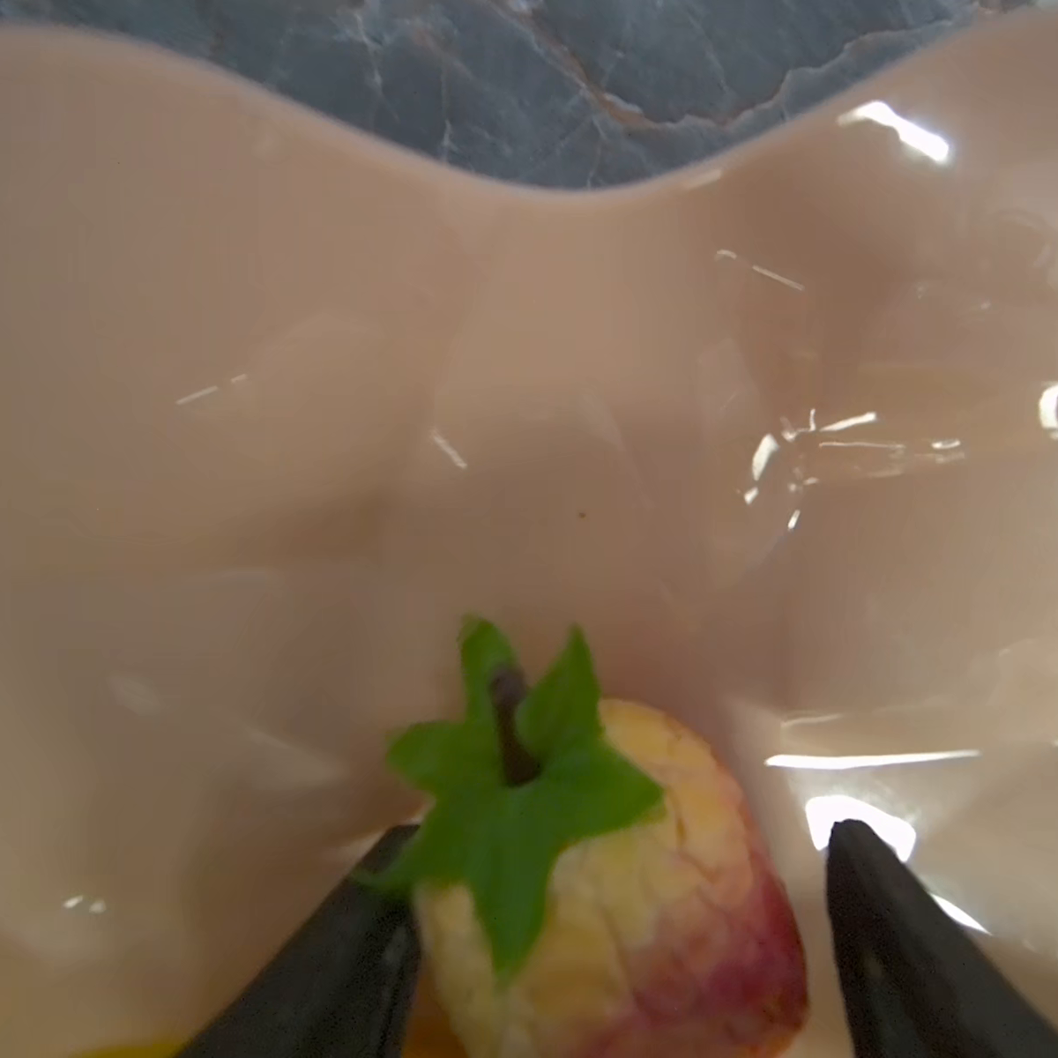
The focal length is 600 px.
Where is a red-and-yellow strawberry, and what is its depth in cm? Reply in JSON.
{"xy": [583, 868], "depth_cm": 6.4}
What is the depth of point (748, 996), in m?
0.066
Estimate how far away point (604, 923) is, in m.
0.062
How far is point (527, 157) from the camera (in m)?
0.109
